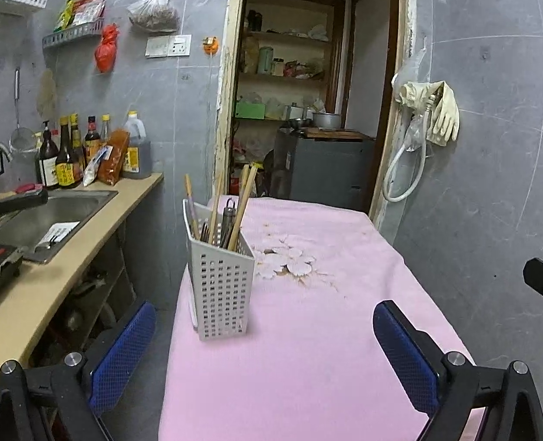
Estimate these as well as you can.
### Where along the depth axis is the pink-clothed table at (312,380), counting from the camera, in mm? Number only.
294

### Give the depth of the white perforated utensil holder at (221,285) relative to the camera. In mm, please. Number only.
299

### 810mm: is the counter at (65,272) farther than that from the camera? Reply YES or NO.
NO

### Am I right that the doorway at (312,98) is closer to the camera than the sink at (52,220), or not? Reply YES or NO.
NO

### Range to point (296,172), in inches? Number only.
54.9

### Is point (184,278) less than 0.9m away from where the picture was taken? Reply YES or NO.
YES

